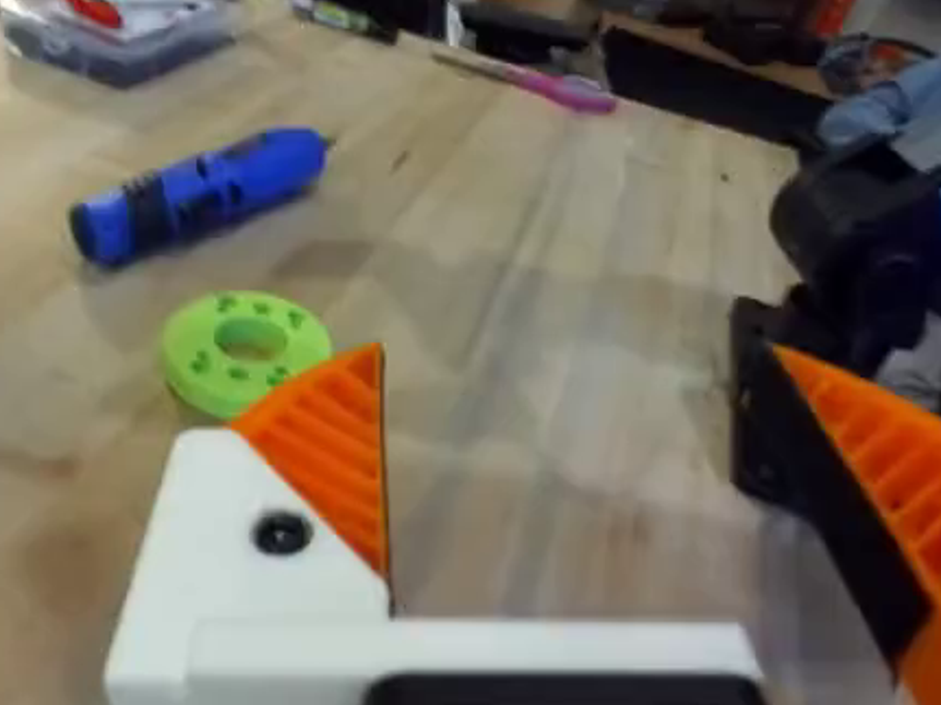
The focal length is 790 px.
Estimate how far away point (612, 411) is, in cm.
45.9
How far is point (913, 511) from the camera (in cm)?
12.2
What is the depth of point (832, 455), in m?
0.140
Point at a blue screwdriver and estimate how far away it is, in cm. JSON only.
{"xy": [197, 188], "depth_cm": 50.3}
